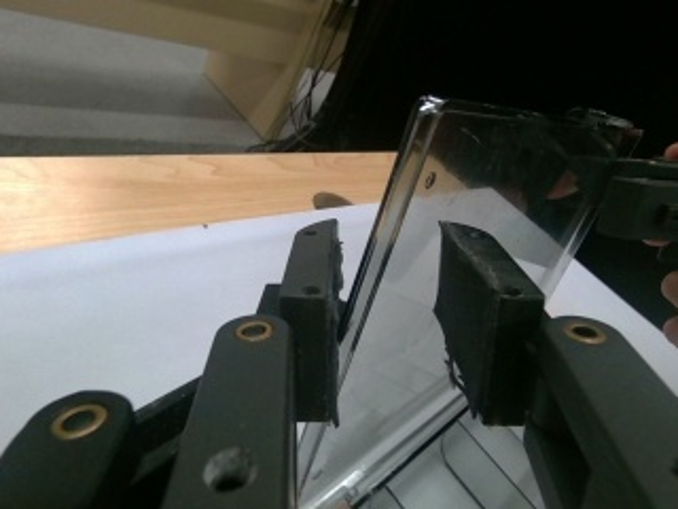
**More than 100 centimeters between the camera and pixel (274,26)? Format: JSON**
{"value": true}

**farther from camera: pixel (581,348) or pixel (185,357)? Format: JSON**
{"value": "pixel (185,357)"}

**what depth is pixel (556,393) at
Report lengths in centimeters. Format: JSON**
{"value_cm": 6.6}

